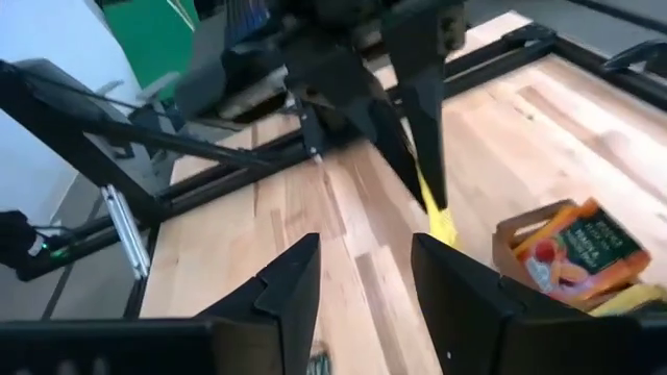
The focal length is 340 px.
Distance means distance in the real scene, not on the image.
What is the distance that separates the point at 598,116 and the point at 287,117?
1.691ft

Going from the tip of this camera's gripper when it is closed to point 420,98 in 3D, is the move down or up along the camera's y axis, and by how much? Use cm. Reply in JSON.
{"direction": "up", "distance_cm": 5.3}

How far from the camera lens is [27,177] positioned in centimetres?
237.7

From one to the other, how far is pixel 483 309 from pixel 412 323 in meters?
0.30

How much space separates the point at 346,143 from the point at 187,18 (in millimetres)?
3017

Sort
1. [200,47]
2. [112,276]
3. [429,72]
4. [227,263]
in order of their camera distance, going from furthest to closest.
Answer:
1. [112,276]
2. [200,47]
3. [227,263]
4. [429,72]

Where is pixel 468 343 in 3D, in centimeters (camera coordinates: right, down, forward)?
(2.7, 3.3, 7.0)

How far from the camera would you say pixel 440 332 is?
3.29 inches

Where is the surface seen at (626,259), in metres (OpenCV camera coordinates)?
(0.214, 0.054, 0.249)

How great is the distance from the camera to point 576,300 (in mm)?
262

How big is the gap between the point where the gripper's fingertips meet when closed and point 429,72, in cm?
6.9

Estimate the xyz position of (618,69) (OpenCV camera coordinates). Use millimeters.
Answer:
(371, -157, 445)

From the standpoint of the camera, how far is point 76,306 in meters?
1.78

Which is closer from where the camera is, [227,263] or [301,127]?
[227,263]

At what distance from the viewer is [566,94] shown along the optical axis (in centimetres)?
47.3

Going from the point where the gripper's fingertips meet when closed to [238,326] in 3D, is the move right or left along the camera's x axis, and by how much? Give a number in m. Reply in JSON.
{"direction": "left", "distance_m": 0.023}

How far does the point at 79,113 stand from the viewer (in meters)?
0.46

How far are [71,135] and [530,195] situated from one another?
1.987 ft

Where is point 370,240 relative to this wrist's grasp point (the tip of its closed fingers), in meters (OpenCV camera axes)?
(0.027, 0.048, 0.313)

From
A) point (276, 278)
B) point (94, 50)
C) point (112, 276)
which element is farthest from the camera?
point (94, 50)

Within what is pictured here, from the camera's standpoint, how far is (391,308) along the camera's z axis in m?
0.35

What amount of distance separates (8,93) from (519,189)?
632 millimetres

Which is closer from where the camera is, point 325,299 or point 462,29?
point 462,29

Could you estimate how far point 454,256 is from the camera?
0.09m

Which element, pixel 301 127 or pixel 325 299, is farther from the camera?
pixel 301 127

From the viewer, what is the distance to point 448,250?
90 millimetres

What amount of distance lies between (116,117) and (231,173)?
0.19 metres
